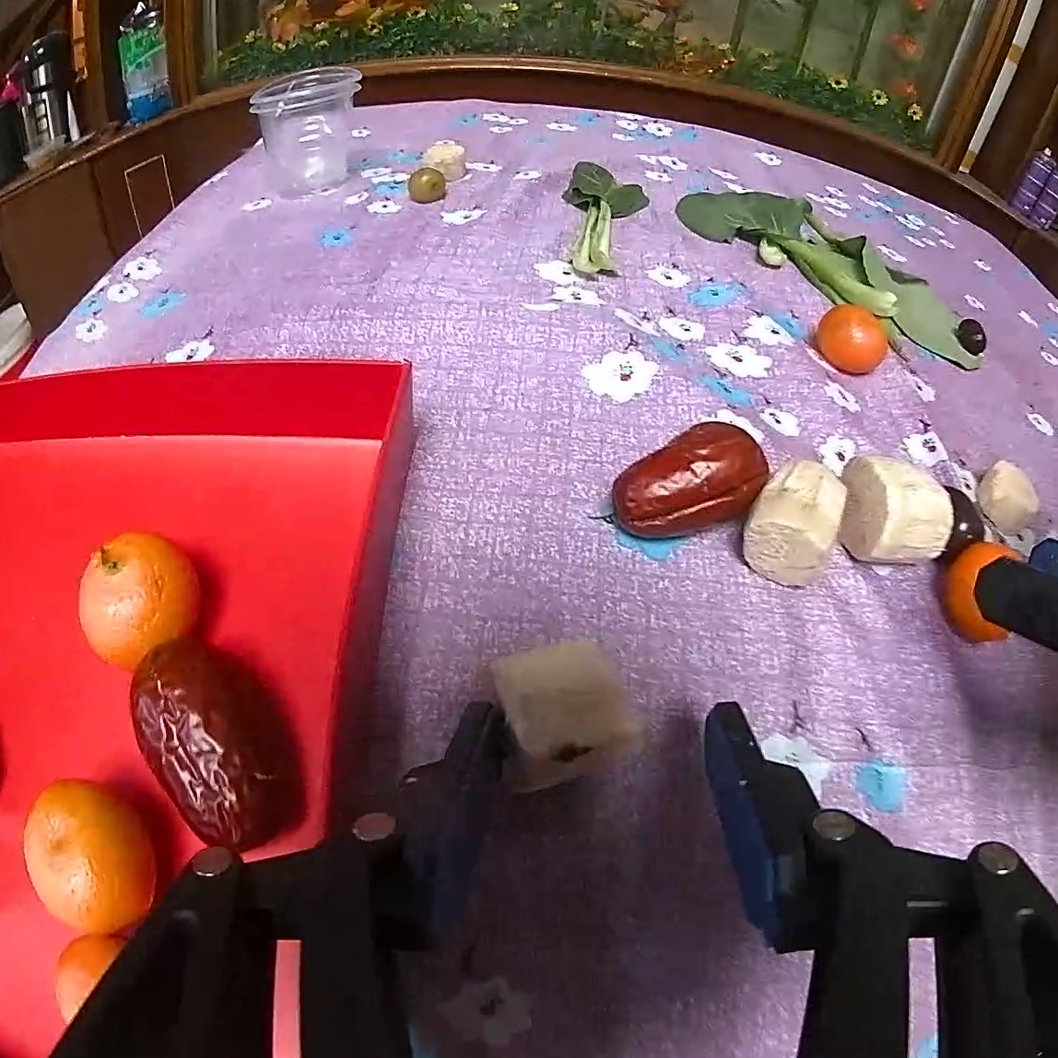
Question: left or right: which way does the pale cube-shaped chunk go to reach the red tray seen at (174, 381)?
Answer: Left.

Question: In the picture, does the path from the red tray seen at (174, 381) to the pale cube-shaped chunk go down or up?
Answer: Down.

